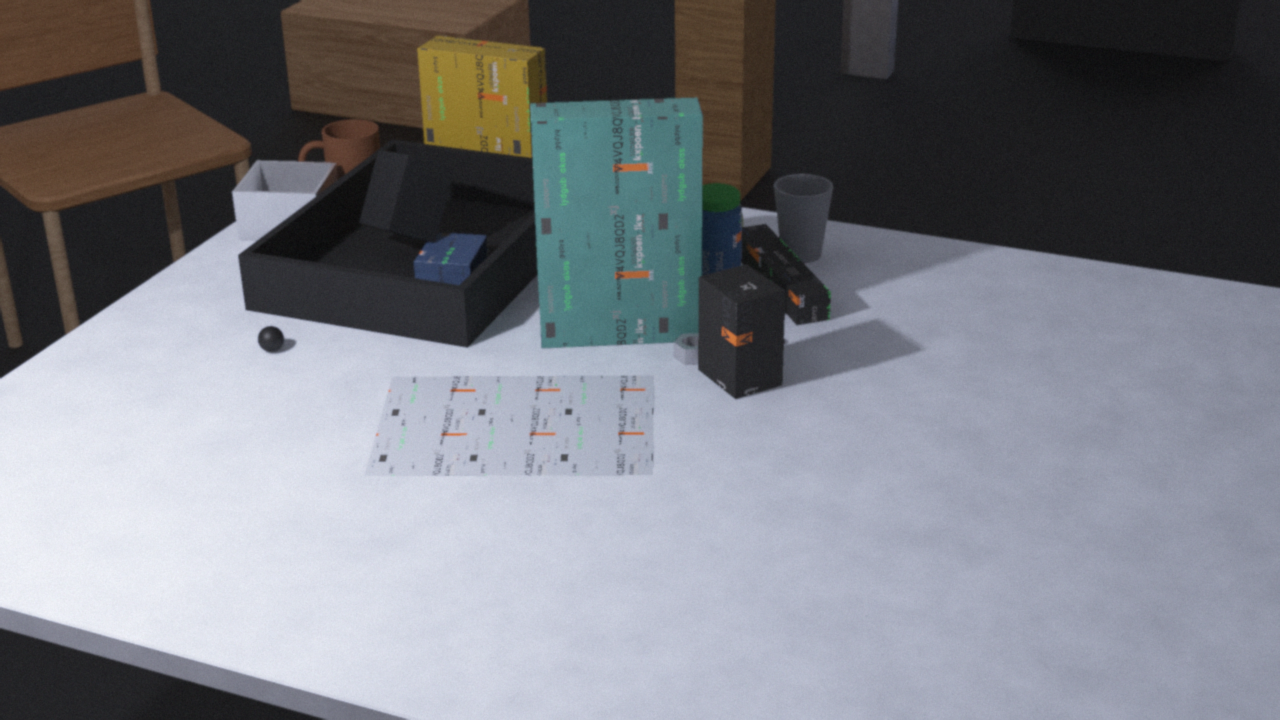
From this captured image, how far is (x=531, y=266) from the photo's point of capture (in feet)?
7.065

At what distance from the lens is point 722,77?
4042mm

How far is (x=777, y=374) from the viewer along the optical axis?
190.8cm

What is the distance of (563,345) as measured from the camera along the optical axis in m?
2.002

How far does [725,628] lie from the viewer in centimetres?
153.4

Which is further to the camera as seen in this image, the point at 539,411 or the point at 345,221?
the point at 345,221

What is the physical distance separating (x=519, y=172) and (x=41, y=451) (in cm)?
78.2

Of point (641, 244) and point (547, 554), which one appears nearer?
point (547, 554)

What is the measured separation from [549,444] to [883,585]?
411 millimetres

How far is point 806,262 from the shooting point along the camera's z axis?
7.212ft

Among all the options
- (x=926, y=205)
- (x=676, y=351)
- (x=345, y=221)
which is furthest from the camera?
(x=926, y=205)

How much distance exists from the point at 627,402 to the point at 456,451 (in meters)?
0.205

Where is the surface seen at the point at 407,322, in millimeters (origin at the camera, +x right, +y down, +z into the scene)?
(-274, -44, 2020)

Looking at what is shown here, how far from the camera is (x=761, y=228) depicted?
2.201m

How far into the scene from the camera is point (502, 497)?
67.94 inches

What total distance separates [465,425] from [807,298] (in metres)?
0.451

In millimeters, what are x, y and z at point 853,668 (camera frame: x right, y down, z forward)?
(185, 267, 1483)
